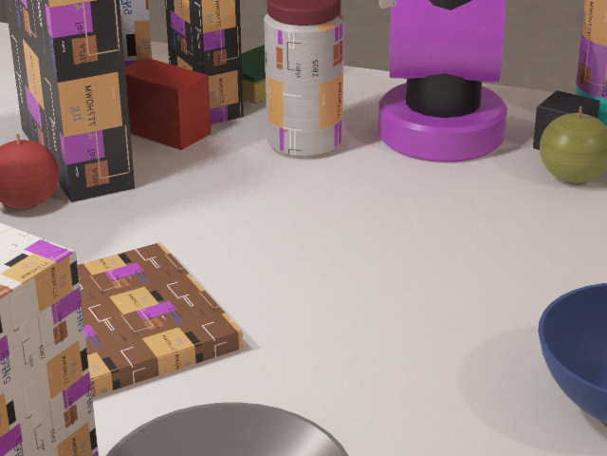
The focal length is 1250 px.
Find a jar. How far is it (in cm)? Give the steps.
Position in the image: (303, 76)
Edges: (266, 78), (342, 78)
Apparent size = 342 − 266 = 76 px
Real size ≈ 7.0 cm
Depth = focal length × real size ÷ apparent size = 1250 × 7.0 ÷ 76 = 115.1 cm
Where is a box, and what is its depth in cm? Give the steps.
Position in the image: (168, 103)
Edges: (166, 63), (170, 145)
Apparent size = √((170 − 166)² + (145 − 63)²) = 82 px
Real size ≈ 8.1 cm
Depth = focal length × real size ÷ apparent size = 1250 × 8.1 ÷ 82 = 123.5 cm
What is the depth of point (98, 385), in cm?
84.6
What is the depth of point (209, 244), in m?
1.024
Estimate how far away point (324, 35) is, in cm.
110.0
